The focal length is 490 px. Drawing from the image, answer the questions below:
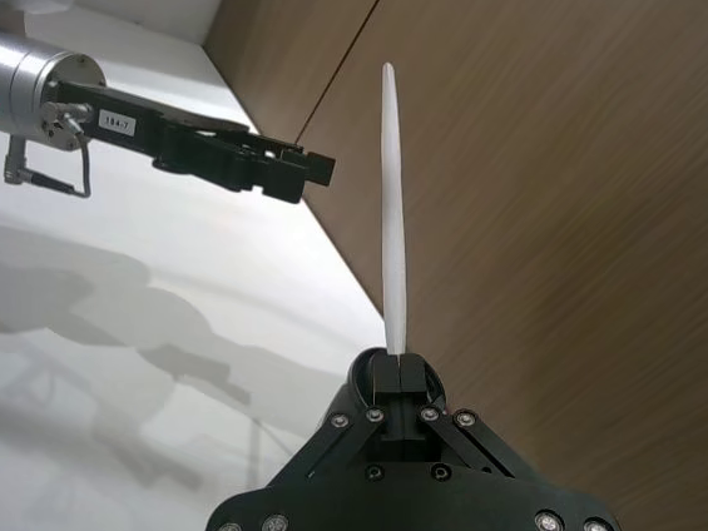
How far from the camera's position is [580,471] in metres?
0.47

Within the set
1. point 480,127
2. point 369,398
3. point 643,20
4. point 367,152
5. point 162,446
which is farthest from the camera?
point 367,152

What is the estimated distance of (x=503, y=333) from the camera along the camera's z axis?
522 millimetres

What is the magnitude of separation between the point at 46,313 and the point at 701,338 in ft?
1.75

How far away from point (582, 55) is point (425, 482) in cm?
46.6

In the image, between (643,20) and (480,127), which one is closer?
(643,20)

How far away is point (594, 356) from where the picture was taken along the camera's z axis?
1.494ft

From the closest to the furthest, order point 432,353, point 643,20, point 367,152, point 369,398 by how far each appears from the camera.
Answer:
point 369,398 → point 643,20 → point 432,353 → point 367,152

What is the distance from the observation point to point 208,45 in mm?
941

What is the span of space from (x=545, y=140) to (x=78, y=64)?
402 millimetres

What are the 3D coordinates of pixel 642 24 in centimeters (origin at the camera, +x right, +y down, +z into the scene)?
(25.2, -21.2, 41.6)

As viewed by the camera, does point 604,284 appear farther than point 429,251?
No

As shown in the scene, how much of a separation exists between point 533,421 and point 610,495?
0.300ft

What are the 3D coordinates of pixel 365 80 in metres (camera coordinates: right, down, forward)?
(0.015, -0.248, 0.654)

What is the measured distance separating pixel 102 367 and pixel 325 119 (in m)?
0.46

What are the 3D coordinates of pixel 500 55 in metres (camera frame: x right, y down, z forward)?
(0.156, -0.224, 0.513)

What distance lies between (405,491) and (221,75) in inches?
36.49

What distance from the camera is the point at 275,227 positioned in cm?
64.9

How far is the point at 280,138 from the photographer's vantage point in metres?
0.79

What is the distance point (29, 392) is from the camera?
0.36 m

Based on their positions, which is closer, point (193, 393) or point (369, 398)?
point (369, 398)

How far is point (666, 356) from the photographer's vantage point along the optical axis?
0.41 metres

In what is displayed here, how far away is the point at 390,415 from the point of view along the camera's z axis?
0.15m
